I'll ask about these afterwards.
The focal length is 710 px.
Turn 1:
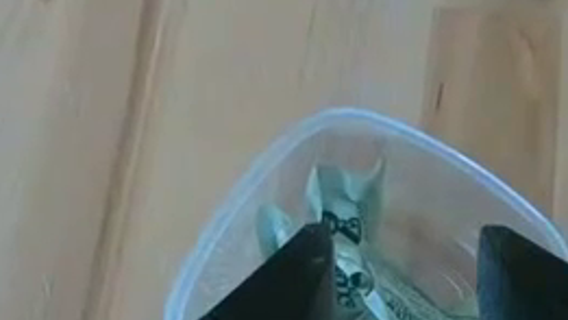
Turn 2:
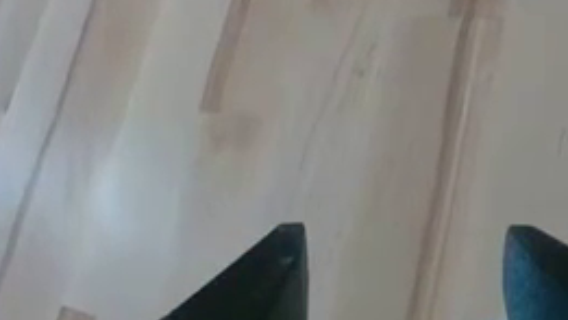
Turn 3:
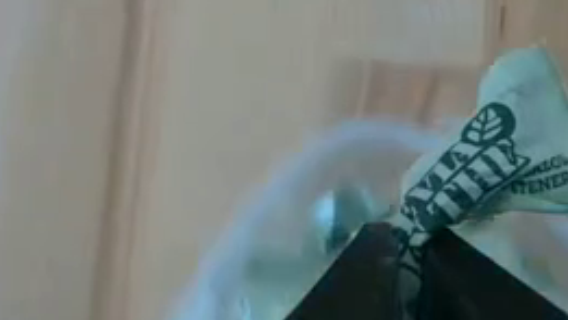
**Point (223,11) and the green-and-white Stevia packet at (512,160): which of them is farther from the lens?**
point (223,11)

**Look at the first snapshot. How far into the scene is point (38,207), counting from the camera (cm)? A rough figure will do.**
24

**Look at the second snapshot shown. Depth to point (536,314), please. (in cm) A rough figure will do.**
9

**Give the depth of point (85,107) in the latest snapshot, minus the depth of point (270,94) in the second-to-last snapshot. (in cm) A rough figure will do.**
-10

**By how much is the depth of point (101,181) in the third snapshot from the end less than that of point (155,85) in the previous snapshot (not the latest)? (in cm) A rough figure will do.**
9

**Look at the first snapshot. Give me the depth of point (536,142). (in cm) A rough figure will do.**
22

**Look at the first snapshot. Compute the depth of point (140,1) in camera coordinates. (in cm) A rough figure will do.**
26

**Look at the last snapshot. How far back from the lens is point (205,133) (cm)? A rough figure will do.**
19

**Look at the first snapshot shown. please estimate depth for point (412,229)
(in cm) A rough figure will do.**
22

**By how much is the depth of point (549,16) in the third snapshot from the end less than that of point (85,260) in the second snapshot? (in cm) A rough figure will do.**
10

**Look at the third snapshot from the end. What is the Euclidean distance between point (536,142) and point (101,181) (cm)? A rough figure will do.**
14

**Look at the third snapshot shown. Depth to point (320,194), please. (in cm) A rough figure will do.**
19

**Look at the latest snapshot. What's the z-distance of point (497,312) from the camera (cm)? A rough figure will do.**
7

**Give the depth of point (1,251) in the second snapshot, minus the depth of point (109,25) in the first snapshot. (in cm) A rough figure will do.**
10

